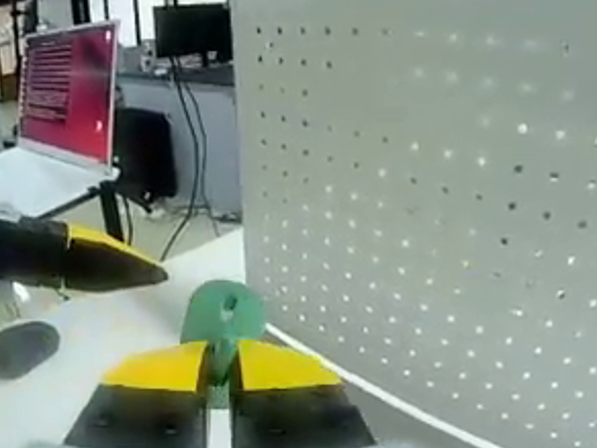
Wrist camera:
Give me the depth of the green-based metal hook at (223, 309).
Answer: 13.9 centimeters
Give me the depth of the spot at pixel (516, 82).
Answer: 23.4 centimeters
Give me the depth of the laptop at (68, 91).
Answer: 65.8 centimeters
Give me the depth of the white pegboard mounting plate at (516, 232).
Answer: 27.0 centimeters
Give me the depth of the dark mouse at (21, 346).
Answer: 41.9 centimeters
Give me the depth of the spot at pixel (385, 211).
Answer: 33.9 centimeters
